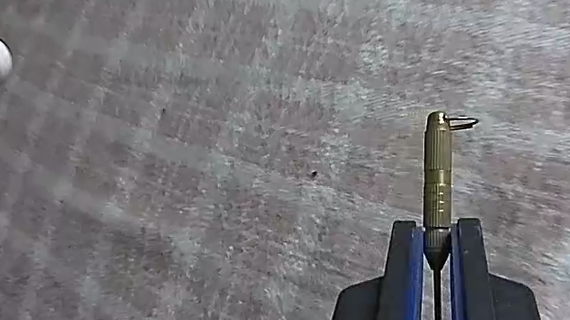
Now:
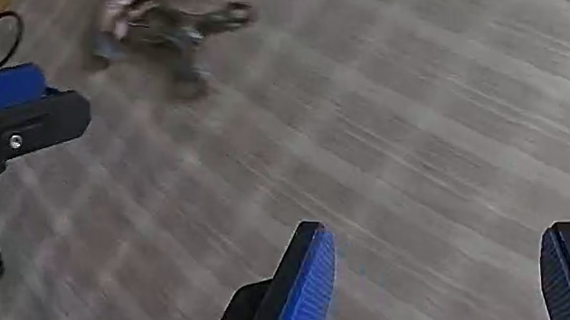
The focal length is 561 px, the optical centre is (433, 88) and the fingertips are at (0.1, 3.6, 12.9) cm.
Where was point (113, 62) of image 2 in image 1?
out of view
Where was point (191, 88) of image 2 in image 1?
out of view
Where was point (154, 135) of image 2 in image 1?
[17, 22]
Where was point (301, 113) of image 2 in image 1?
out of view
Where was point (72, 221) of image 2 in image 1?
out of view
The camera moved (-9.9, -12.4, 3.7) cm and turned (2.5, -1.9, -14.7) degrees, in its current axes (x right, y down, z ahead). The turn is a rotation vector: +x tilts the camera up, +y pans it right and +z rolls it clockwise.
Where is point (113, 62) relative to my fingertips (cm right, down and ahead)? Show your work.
In image 1: out of view, so can't triangulate
Depth by eye ≈ 30.3 cm
Right of the camera ≈ -19.6 cm
Down from the camera ≈ -1.6 cm
From the fingertips = (right, down, depth) − fingertips = (-19.6, -1.6, 30.3) − (0.1, 3.6, 12.9) = (-19.7, -5.2, 17.4) cm
Would closing now pinch that exact spot? no
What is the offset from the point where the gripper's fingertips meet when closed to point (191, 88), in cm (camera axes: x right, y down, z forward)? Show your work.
In image 1: out of view, so can't triangulate
Depth by eye ≈ 28.2 cm
Right of the camera ≈ -13.0 cm
Down from the camera ≈ 0.0 cm
From the fingertips = (right, down, depth) − fingertips = (-13.0, 0.0, 28.2) − (0.1, 3.6, 12.9) = (-13.1, -3.6, 15.3) cm
Would closing now pinch that exact spot? no
